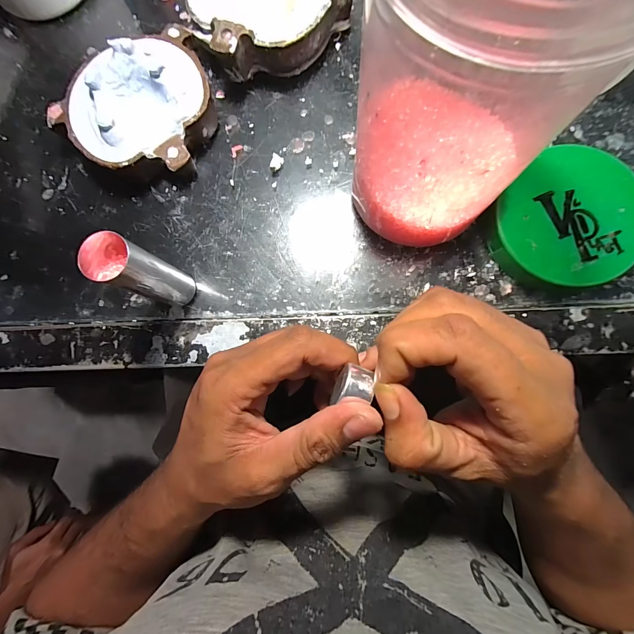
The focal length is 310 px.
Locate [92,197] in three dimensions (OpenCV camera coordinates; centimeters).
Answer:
(-16.9, -8.9, 23.6)

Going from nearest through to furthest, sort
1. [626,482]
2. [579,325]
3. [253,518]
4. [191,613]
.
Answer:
[191,613], [579,325], [253,518], [626,482]

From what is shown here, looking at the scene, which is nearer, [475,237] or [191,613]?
[191,613]

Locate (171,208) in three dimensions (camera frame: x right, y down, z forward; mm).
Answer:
(-108, -81, 233)

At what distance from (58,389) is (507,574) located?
1.213 metres

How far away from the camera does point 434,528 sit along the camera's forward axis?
0.229 metres

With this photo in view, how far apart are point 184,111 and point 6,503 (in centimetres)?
72.7

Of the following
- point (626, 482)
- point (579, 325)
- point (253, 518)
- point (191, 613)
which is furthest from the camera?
point (626, 482)

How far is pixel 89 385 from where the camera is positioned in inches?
40.29

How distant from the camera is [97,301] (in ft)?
0.748

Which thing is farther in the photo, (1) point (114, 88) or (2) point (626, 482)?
(2) point (626, 482)

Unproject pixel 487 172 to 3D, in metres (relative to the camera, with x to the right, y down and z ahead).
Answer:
(0.098, -0.083, 0.181)

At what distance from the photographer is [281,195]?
0.231m

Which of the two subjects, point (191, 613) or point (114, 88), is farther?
point (114, 88)

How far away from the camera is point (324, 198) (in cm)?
22.9

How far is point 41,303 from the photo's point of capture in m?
0.230

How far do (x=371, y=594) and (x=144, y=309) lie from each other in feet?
0.753

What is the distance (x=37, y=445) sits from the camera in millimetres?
970

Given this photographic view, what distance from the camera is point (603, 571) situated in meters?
0.194

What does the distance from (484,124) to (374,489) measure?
0.268 m

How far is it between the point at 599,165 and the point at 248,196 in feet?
0.772

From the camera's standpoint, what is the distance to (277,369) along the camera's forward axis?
0.478 feet

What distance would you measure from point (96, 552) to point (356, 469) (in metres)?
0.204
